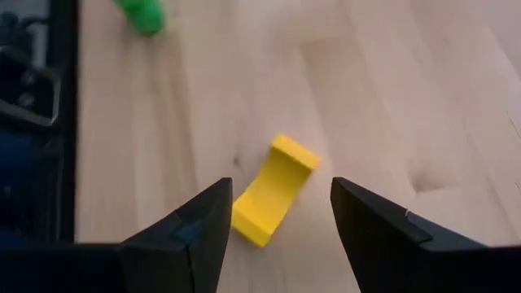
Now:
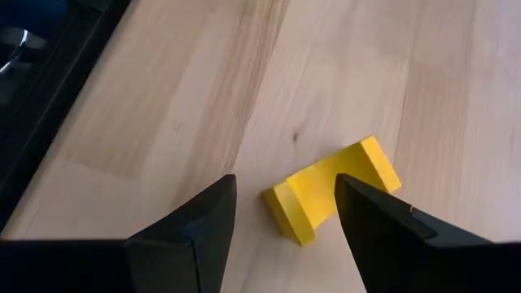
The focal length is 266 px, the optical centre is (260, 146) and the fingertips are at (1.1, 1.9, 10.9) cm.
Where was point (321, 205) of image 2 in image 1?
[271, 212]
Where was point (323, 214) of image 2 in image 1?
[276, 219]
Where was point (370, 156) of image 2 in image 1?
[287, 151]
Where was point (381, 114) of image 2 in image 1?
[295, 105]
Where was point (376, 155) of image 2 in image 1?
[291, 147]
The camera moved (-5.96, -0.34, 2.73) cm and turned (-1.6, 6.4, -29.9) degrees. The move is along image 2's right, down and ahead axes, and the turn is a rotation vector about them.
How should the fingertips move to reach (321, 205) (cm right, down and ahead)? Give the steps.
In image 1: (271, 212)
Lens distortion: small
Without the rotation = (271, 212) rotated by (1.6, -6.4, 29.9) degrees = (210, 194)
Disparity in x = 210 - 321 = -111 px
Pixels from centre = 210 - 260 = -50 px
Depth = (focal length × move right - pixels from centre × move ahead) / disparity = (266 × (-5.96) - (-50) × 2.73) / (-111) = (-1585.36 - (-136.5)) / (-111) = -1448.86 / (-111) = 13.1 cm
Right of the camera = (x - centre x) × depth / focal length = (321 - 260) × 13.1 / 266 = 3.0 cm
Down from the camera = (y - centre y) × depth / focal length = (205 - 146) × 13.1 / 266 = 2.9 cm
From the fingertips = (right, down, depth) - fingertips = (3.0, 2.9, 13.1) - (1.1, 1.9, 10.9) = (1.9, 1.0, 2.2) cm
Between the fingers? no
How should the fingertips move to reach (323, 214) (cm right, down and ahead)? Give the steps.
In image 1: (276, 219)
Lens distortion: small
Without the rotation = (276, 219) rotated by (1.6, -6.4, 29.9) degrees = (211, 203)
Disparity in x = 211 - 323 = -112 px
Pixels from centre = 211 - 260 = -49 px
Depth = (focal length × move right - pixels from centre × move ahead) / disparity = (266 × (-5.96) - (-49) × 2.73) / (-112) = (-1585.36 - (-133.77)) / (-112) = -1451.59 / (-112) = 13.0 cm
Right of the camera = (x - centre x) × depth / focal length = (323 - 260) × 13.0 / 266 = 3.1 cm
Down from the camera = (y - centre y) × depth / focal length = (214 - 146) × 13.0 / 266 = 3.3 cm
From the fingertips = (right, down, depth) - fingertips = (3.1, 3.3, 13.0) - (1.1, 1.9, 10.9) = (2.0, 1.4, 2.1) cm
Between the fingers? no
